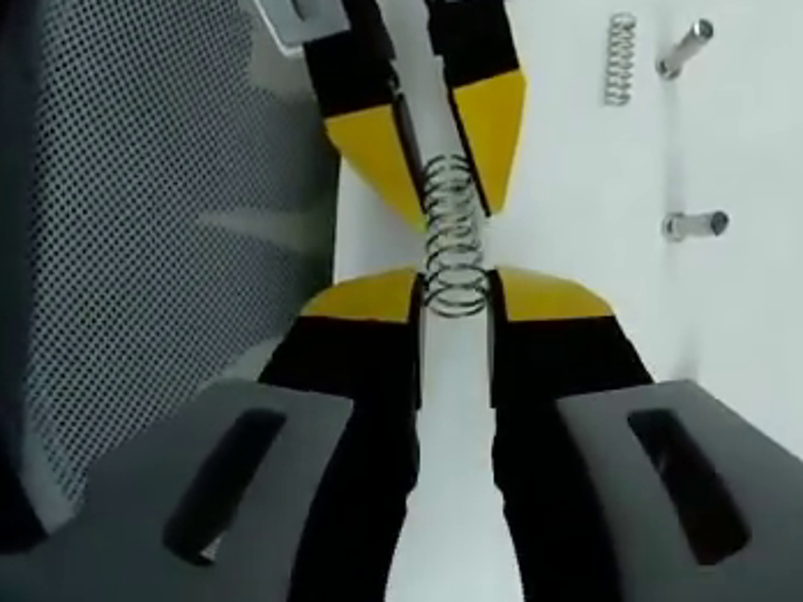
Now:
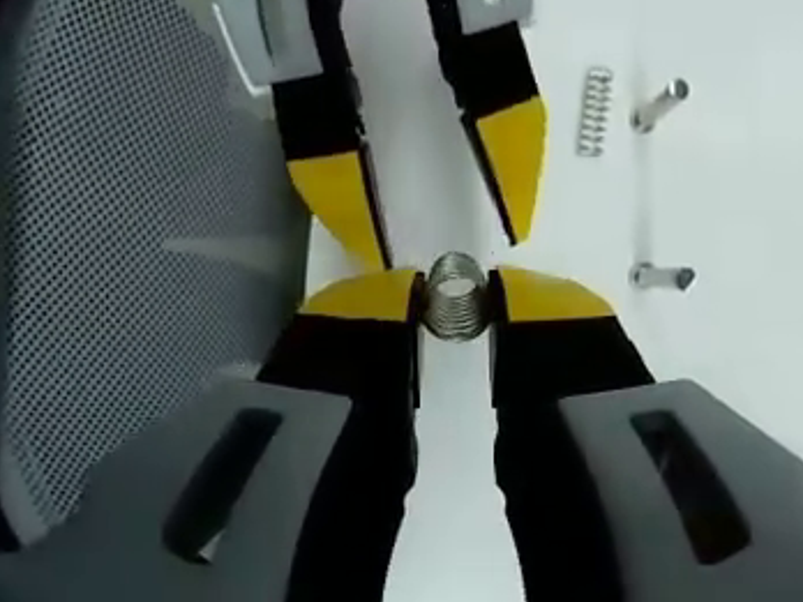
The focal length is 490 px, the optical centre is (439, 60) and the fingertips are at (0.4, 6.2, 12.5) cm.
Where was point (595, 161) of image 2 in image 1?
[622, 109]
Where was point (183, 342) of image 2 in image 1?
[216, 314]
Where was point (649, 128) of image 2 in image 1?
[675, 73]
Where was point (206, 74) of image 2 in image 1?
[234, 38]
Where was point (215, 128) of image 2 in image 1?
[247, 90]
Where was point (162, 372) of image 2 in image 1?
[195, 346]
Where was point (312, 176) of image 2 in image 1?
[348, 131]
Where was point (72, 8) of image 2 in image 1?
out of view
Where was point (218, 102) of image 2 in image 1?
[249, 65]
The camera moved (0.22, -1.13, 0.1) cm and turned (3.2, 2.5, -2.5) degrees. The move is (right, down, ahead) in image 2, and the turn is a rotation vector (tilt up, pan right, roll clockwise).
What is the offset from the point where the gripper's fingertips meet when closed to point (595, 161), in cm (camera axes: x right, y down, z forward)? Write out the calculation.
Same point in image 1: (622, 109)
Lens distortion: too large to triangulate
Estimated depth ≈ 26.8 cm
Right of the camera ≈ 9.0 cm
Down from the camera ≈ 5.9 cm
From the fingertips = (right, down, depth) - fingertips = (9.0, 5.9, 26.8) - (0.4, 6.2, 12.5) = (8.6, -0.3, 14.3) cm
If I closed now, would that point be between the fingertips? no
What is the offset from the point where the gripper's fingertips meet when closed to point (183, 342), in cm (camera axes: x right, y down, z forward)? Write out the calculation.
Same point in image 1: (216, 314)
Lens distortion: too large to triangulate
Estimated depth ≈ 20.5 cm
Right of the camera ≈ -13.8 cm
Down from the camera ≈ 15.2 cm
From the fingertips = (right, down, depth) - fingertips = (-13.8, 15.2, 20.5) - (0.4, 6.2, 12.5) = (-14.2, 9.0, 8.0) cm
If I closed now, would that point be between the fingertips? no
